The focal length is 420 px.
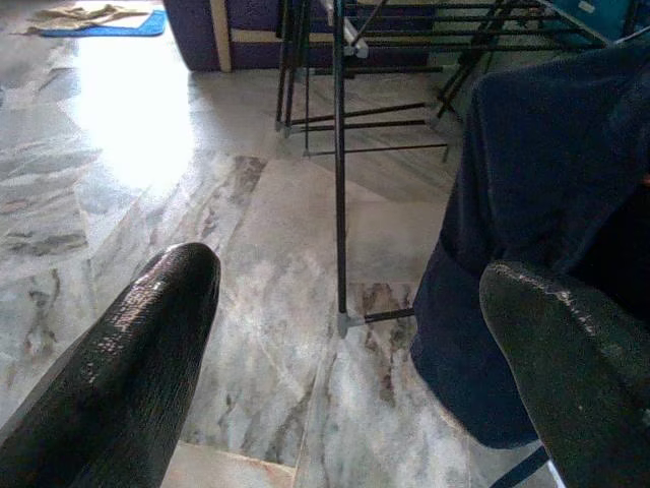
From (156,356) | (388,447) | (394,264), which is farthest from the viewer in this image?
(394,264)

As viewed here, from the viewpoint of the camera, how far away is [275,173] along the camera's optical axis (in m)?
1.241

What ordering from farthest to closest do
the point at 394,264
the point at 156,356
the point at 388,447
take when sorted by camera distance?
1. the point at 394,264
2. the point at 388,447
3. the point at 156,356

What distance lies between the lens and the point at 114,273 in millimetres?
962

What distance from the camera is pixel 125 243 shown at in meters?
1.027

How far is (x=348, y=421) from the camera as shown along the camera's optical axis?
764mm

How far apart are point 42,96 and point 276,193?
1007 mm

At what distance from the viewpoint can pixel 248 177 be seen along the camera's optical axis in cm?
122.4

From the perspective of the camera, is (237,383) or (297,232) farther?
(297,232)

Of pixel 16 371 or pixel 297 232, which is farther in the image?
pixel 297 232

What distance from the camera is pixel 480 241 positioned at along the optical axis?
13.57 inches

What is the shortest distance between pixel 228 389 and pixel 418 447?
370 mm

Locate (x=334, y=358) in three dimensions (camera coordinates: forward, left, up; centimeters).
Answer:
(84.7, -1.4, -23.5)

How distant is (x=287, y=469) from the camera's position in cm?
70.6

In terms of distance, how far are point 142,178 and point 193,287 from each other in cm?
124.2

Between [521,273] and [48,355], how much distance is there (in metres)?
0.971

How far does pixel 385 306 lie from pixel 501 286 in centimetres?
86.1

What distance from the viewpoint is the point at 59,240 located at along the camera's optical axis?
1.022 meters

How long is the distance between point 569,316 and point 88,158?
1.435m

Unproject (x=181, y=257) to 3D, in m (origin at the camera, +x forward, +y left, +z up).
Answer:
(0.087, 0.031, -0.003)

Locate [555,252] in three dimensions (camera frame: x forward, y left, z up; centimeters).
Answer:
(28.8, -16.0, -0.6)

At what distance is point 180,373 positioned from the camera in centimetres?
7.6

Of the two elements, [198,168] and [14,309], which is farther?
[198,168]
